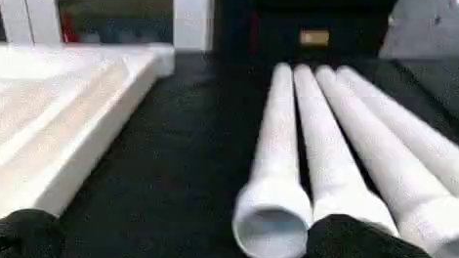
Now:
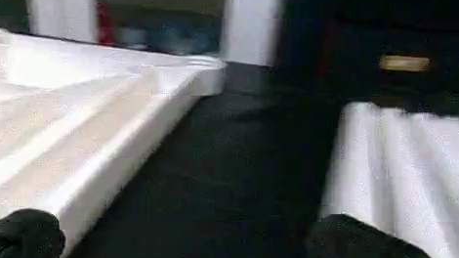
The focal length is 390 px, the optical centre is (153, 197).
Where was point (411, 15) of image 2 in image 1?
[314, 0]
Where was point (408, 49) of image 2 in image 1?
[316, 26]
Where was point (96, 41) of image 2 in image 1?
[64, 46]
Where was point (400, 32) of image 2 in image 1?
[308, 14]
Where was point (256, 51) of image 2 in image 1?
[200, 40]
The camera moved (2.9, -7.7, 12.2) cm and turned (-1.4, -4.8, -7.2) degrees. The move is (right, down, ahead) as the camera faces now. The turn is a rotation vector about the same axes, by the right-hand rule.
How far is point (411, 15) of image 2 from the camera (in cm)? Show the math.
Same point in image 1: (314, 0)
Lens distortion: small
Without the rotation = (314, 0) rotated by (1.4, 4.8, 7.2) degrees = (382, 4)
Disparity in x = 382 − 411 = -29 px
Pixels from centre = 382 − 153 = 229 px
Depth = (focal length × move right − pixels from centre × move ahead) / disparity = (390 × 2.9 − 229 × 12.2) / (-29) = (1131 − 2793.8) / (-29) = -1662.8 / (-29) = 57.3 cm
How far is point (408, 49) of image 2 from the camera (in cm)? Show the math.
Same point in image 1: (316, 26)
Lens distortion: small
Without the rotation = (316, 26) rotated by (1.4, 4.8, 7.2) degrees = (380, 32)
Disparity in x = 380 − 408 = -28 px
Pixels from centre = 380 − 153 = 227 px
Depth = (focal length × move right − pixels from centre × move ahead) / disparity = (390 × 2.9 − 227 × 12.2) / (-28) = (1131 − 2769.4) / (-28) = -1638.4 / (-28) = 58.5 cm
